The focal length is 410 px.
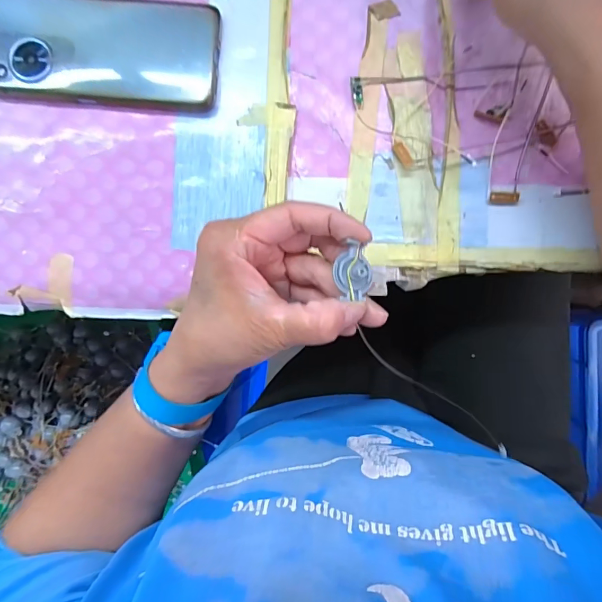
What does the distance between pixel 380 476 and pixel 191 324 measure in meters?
0.150

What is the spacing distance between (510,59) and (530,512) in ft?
1.020

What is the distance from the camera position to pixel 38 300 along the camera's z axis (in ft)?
1.068

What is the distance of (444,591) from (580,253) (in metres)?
0.249

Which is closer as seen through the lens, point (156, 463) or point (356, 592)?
point (356, 592)

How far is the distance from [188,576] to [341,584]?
7.2 cm

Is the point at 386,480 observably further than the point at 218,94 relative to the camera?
No

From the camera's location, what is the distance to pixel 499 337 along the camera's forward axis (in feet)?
1.371

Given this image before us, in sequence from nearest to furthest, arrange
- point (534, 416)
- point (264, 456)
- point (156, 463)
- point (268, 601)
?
point (268, 601)
point (264, 456)
point (156, 463)
point (534, 416)

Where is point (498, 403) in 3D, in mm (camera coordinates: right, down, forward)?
(211, 108, 421)

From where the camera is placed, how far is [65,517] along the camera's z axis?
0.290 meters

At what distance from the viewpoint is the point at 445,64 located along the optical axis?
0.295 metres

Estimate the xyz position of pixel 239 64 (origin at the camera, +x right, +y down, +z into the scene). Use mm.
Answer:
(-45, -177, 300)

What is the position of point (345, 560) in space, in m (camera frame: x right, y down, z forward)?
(0.023, 0.130, 0.209)

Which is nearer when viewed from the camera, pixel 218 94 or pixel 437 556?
pixel 437 556

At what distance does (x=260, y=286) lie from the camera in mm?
230

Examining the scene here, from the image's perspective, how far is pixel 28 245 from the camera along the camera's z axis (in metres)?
0.317

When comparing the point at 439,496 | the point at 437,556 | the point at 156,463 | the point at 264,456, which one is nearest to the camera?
the point at 437,556

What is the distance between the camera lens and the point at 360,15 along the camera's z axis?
0.963 ft

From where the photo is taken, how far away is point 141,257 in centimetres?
31.3

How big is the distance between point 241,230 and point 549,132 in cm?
24.7

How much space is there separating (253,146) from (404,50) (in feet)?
0.438

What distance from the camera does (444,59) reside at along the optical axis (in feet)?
0.970
